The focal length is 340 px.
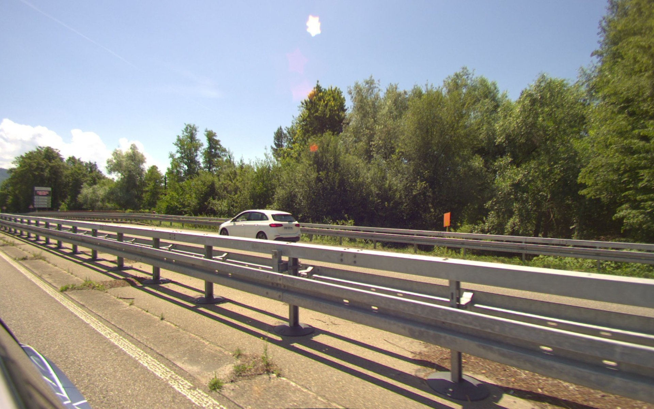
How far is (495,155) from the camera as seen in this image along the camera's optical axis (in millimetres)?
33541

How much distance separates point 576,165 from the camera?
18.8 metres

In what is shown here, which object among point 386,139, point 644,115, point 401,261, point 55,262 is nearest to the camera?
point 55,262

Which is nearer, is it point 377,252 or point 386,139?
point 377,252

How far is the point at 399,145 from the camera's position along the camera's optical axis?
25.6 meters

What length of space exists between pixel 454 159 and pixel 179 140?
53.0m

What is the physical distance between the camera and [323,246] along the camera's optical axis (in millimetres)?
12148

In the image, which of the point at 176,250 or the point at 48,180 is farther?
the point at 48,180

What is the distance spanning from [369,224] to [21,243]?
17470 millimetres

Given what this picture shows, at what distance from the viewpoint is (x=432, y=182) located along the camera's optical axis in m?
23.6

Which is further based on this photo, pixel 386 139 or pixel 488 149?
pixel 488 149

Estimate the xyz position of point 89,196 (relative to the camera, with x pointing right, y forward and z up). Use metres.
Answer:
(-46.62, 68.07, 1.32)

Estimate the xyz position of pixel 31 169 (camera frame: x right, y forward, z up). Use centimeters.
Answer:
(-6620, 7757, 760)

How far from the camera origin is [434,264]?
11261 millimetres

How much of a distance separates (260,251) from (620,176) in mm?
16079

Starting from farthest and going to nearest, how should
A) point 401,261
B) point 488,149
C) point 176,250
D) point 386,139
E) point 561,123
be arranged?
point 488,149 > point 386,139 > point 561,123 > point 176,250 > point 401,261

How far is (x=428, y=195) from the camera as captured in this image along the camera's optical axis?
24.1m

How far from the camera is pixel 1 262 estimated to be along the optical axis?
9200mm

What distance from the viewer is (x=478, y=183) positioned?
21410mm

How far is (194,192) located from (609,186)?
3051 centimetres

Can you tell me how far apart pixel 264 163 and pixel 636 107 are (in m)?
22.4

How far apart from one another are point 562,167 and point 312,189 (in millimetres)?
15037

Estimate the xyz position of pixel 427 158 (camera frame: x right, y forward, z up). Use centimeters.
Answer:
(701, 2244, 286)
